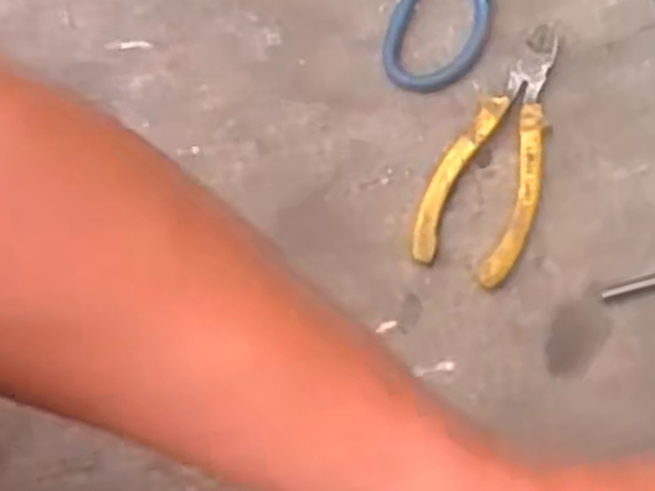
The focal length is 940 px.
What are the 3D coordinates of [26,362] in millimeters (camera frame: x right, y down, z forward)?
(-69, 25, 235)

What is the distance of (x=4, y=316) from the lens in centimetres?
22.3

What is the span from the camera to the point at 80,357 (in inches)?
9.00

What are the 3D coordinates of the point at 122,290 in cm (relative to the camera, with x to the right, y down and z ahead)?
(-4.5, 0.9, 22.3)

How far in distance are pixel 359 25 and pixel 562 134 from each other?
137mm

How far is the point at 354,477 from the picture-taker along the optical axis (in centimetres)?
23.7

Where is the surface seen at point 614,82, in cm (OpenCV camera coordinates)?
(16.5, -9.4, 51.6)

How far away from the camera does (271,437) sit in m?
0.235

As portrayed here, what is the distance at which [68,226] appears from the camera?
218 mm

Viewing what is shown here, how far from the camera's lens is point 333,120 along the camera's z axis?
0.545m

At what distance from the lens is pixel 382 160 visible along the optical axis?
1.766 feet

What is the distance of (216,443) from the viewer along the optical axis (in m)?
0.240

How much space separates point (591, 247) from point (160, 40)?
0.285 m

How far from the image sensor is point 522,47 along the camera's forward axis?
0.527 m

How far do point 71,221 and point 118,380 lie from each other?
0.040m

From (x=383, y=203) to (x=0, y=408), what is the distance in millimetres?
232
